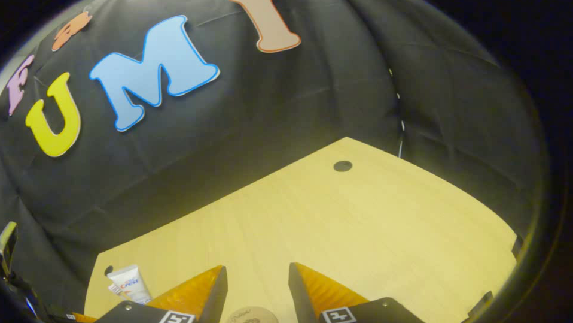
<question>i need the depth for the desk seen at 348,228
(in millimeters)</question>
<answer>Maybe 341 mm.</answer>
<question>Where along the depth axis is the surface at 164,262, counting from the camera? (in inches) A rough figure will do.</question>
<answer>Somewhere near 13 in.</answer>
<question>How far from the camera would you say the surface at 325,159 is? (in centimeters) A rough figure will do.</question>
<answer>I'd say 64 cm.</answer>
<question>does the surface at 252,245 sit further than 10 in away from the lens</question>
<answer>Yes.</answer>
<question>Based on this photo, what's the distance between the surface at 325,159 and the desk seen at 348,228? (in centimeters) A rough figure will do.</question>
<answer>Estimated: 33 cm.</answer>
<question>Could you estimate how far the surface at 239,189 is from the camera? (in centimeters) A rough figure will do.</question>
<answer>Around 62 cm.</answer>
